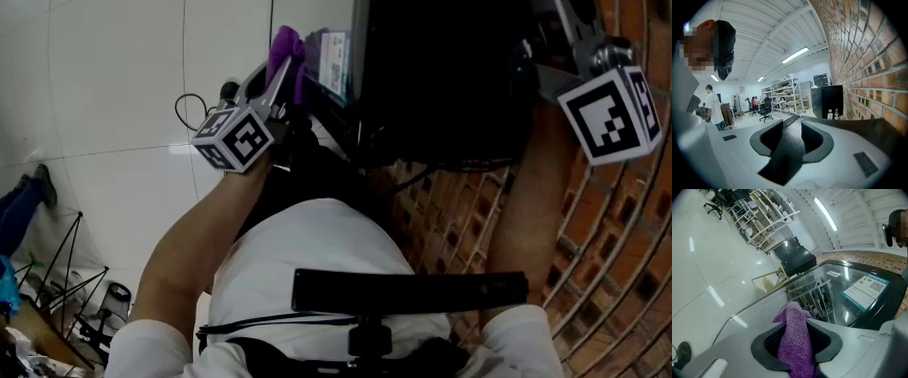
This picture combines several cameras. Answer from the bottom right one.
Operator: distance camera the cloth at pixel (x=793, y=344)
Robot: 2.2 inches
Operator: Estimate depth: the point at (x=791, y=240).
Robot: 132.0 inches
Operator: whats closer to the camera the point at (x=836, y=270) or the point at (x=798, y=277)
Robot: the point at (x=836, y=270)
Operator: How far does the camera sit from the point at (x=808, y=239)?
Robot: 123.6 inches
Operator: Say how far the point at (x=798, y=277) is from the cloth at pixel (x=793, y=344).
Robot: 12.7 inches
Operator: So how far away from us is the point at (x=805, y=322) in this picture?
Robot: 3.2 inches
